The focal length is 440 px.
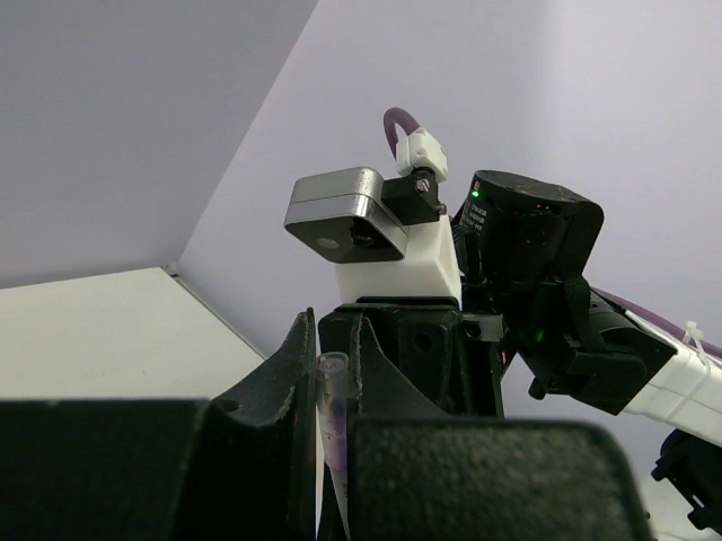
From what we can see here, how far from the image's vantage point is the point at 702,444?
15.39 inches

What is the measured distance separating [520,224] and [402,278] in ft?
0.242

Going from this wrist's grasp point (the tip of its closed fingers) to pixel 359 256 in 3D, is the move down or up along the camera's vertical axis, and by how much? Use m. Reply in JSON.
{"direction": "up", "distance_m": 0.025}

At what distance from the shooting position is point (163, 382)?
2.018 ft

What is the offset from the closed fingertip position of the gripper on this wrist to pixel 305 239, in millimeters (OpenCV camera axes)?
(-17, -32, 38)

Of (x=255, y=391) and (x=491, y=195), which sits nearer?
(x=255, y=391)

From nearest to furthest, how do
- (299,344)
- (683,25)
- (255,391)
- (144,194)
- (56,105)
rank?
(255,391) < (299,344) < (56,105) < (683,25) < (144,194)

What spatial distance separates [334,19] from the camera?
740 mm

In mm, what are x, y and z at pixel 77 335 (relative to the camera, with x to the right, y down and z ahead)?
(-384, 84, 595)

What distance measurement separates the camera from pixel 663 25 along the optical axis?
0.585 metres

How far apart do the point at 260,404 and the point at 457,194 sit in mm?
668

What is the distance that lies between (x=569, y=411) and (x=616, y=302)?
0.449m

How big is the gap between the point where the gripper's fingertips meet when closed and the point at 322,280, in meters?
0.657

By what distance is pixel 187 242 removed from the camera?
2.926 ft

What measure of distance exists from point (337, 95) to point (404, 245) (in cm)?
64.3

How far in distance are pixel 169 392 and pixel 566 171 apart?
651 millimetres

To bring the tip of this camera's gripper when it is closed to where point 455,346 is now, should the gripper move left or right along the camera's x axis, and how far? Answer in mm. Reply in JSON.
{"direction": "right", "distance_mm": 43}

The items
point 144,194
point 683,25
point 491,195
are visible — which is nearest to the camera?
point 491,195

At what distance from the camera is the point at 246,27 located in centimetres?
65.7

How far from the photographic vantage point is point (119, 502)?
0.098 feet

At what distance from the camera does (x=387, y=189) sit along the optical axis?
0.170 m

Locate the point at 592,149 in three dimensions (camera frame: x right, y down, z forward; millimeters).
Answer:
(337, -179, 632)

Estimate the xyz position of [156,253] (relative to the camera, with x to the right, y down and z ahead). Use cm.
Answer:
(-38.4, -3.9, 83.1)

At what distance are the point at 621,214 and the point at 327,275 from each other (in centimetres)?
47.3

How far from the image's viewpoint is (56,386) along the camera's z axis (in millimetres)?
515

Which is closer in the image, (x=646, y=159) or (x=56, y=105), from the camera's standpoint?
(x=56, y=105)

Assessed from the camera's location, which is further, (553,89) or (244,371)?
(244,371)
